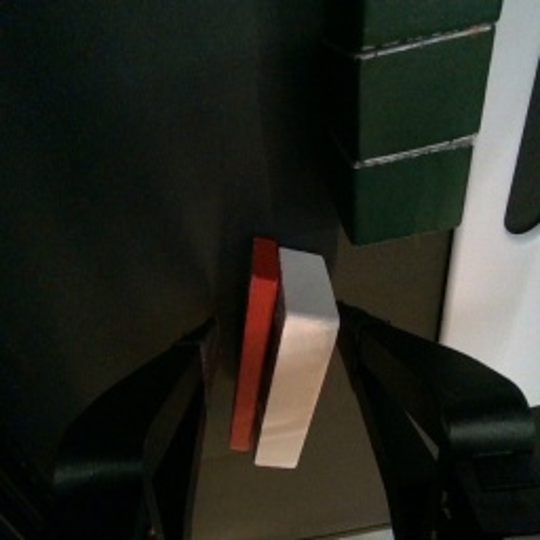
The photo places point (479, 456) at a depth of seventy-two millimetres.
The photo places point (125, 454) at a depth of sixty-nine millimetres.
The distance between the lens and point (125, 481) is sixty-nine millimetres.
The estimated depth of point (517, 412) from the camera is seventy-three millimetres.
